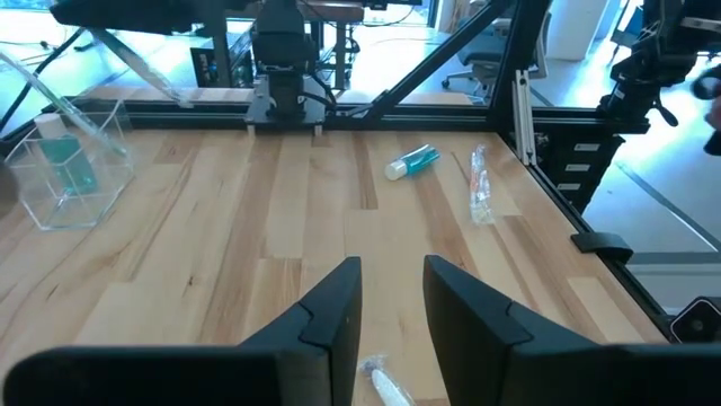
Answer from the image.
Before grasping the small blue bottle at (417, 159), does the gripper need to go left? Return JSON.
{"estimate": false}
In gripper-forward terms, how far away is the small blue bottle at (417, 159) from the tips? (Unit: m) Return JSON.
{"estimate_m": 0.401}
